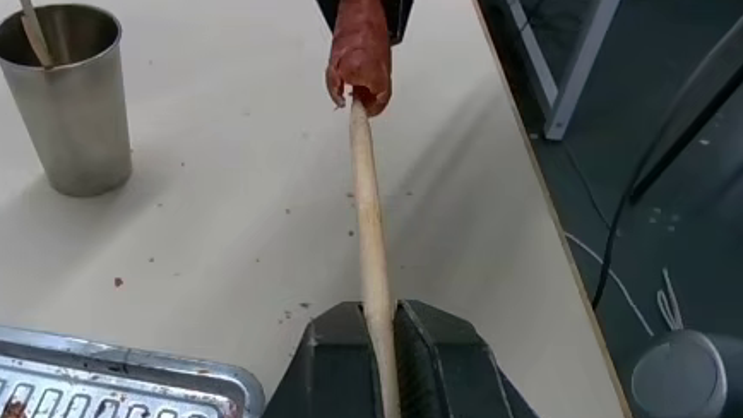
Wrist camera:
- If you sort the pale wooden skewer @ (379,307) and the small metal-looking cup @ (71,105) by x ascending, which is at index 0, the small metal-looking cup @ (71,105) or the pale wooden skewer @ (379,307)?
- the small metal-looking cup
- In a horizontally flipped copy of this photo, which side would the pale wooden skewer @ (379,307) be on compared with the small metal-looking cup @ (71,105), right or left?
- left
- Suppose scene points in front of the lens get negative z values. Which object's z is the maximum of the two, the pale wooden skewer @ (379,307) or the small metal-looking cup @ (71,105)?
- the pale wooden skewer
- If pixels are streamed from the bottom row upward, does the small metal-looking cup @ (71,105) arrive after the pale wooden skewer @ (379,307)?
- yes
